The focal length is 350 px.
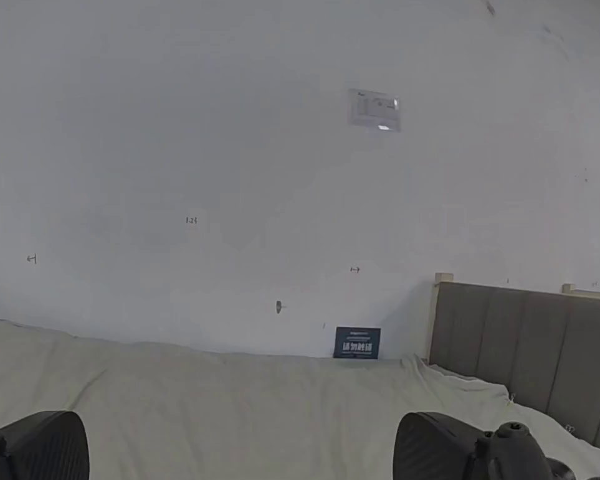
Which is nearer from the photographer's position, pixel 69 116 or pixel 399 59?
pixel 69 116

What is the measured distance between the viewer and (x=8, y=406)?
0.447 metres

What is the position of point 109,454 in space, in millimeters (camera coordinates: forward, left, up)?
(425, 283, -335)

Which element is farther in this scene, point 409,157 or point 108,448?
point 409,157

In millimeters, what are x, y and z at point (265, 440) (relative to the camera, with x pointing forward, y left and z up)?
(575, 51, -364)

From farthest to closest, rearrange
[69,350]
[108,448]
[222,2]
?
[222,2] → [69,350] → [108,448]

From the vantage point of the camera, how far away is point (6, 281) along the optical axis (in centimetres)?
107.6

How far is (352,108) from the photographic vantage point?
1352 millimetres

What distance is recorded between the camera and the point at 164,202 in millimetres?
1211

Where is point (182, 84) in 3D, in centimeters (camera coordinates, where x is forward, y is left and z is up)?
(124.3, 43.9, 61.2)

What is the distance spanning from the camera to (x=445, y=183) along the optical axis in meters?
1.402

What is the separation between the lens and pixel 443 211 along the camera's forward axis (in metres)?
1.393

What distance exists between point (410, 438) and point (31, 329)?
132.2cm

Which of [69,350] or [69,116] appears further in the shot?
[69,116]

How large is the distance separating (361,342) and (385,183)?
61.4cm

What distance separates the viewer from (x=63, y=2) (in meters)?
1.158

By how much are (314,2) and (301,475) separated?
1.666m

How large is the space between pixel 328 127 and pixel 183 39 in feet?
2.283

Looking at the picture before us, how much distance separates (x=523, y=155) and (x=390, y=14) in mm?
897

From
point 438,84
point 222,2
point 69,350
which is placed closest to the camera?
point 69,350

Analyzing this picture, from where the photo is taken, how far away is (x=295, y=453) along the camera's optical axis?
0.538 meters

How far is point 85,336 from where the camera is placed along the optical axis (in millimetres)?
1124

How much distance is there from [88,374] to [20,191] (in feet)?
2.959
